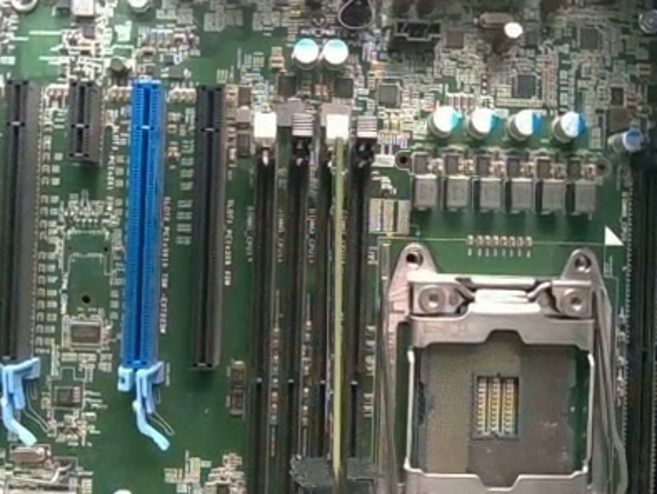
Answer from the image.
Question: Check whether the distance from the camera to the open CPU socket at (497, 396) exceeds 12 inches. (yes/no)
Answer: no

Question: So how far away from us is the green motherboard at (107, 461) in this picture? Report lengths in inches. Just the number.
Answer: 8.5

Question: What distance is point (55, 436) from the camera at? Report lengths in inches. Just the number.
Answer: 8.4

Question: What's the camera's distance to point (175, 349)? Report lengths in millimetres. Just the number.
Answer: 216

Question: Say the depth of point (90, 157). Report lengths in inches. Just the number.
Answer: 8.1

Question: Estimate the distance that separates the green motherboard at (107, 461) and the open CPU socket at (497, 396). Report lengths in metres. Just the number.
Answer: 0.130

